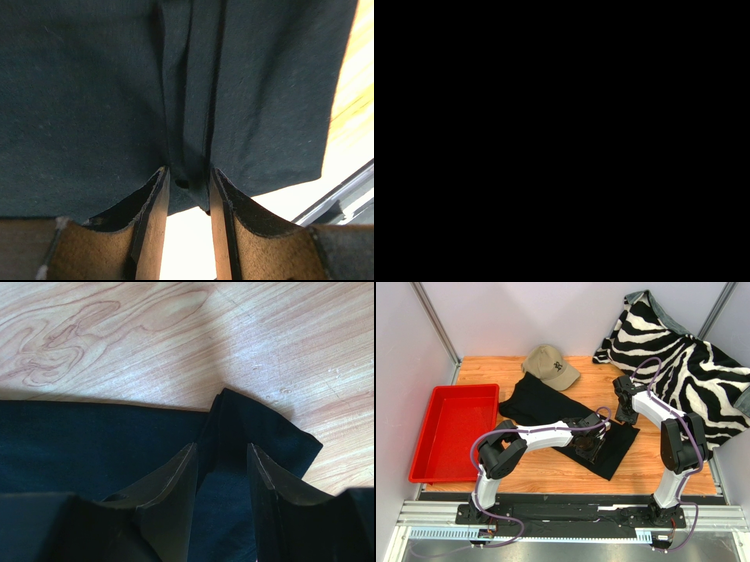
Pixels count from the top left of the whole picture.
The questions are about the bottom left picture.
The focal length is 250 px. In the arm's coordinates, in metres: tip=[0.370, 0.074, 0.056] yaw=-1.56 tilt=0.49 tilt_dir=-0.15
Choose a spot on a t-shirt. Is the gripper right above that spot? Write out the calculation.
T-shirt: pixel (64, 439)
Where the gripper would land: (217, 425)
Gap right in the picture ~ -0.110 m
Gap up in the picture ~ -0.006 m
Picture right, in the arm's axes = (cos(yaw), sin(yaw)) = (cos(-1.56), sin(-1.56)) = (0.011, -1.000)
Picture up, in the arm's axes = (-sin(yaw), cos(yaw)) = (1.000, 0.011)
Move = gap right * picture right + gap up * picture up = -0.110 * (0.011, -1.000) + (-0.006) * (1.000, 0.011) = (-0.007, 0.110) m
Goal = tip + move = (0.370, 0.074) + (-0.007, 0.110) = (0.363, 0.184) m
Distance to move = sqrt((-0.007)**2 + 0.110**2) = 0.110 m
Lined up (within 0.02 m)? 0.110 >= 0.02, so no
